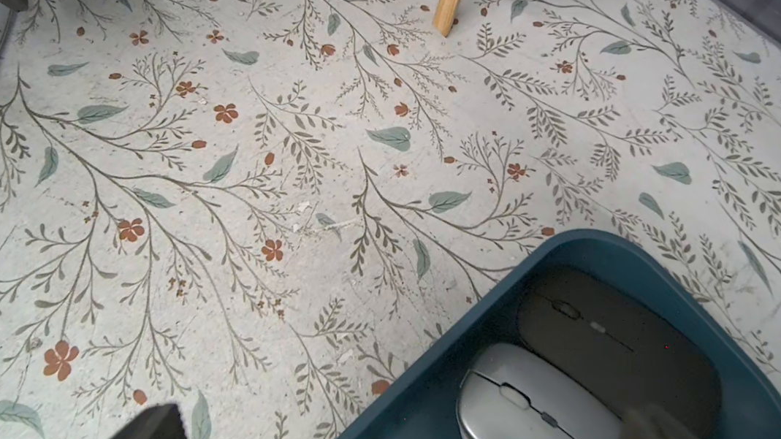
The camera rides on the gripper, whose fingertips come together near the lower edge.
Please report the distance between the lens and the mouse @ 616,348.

It's about 26.5cm away.

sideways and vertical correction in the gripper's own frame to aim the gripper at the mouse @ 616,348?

Go 11.1cm right and 11.9cm down.

